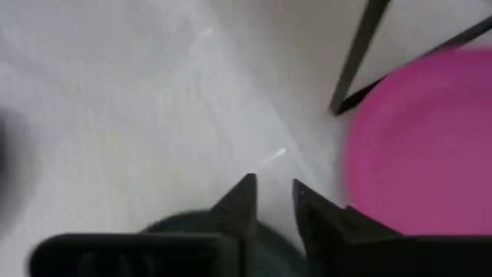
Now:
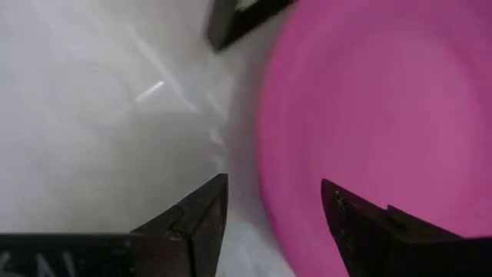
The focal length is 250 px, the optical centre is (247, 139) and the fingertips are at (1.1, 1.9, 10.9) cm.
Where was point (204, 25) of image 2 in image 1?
[330, 102]
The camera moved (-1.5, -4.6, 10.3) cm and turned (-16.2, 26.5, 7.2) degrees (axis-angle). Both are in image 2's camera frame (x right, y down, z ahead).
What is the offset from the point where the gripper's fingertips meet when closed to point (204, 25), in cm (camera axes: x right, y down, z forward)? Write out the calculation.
In image 1: (330, 102)
Lens distortion: small
Without the rotation = (330, 102) rotated by (16.2, -26.5, -7.2) degrees = (202, 23)
Shift in x = 202 − 204 = -2 px, too small to triangulate
Estimated depth ≈ 11.9 cm
Right of the camera = (x − centre x) × depth / focal length = (204 − 247) × 11.9 / 250 = -2.0 cm
Down from the camera = (y − centre y) × depth / focal length = (25 − 139) × 11.9 / 250 = -5.4 cm
Offset = (right, down, depth) − fingertips = (-2.0, -5.4, 11.9) − (1.1, 1.9, 10.9) = (-3.1, -7.3, 1.0) cm
Is that point where the fingertips would close? no
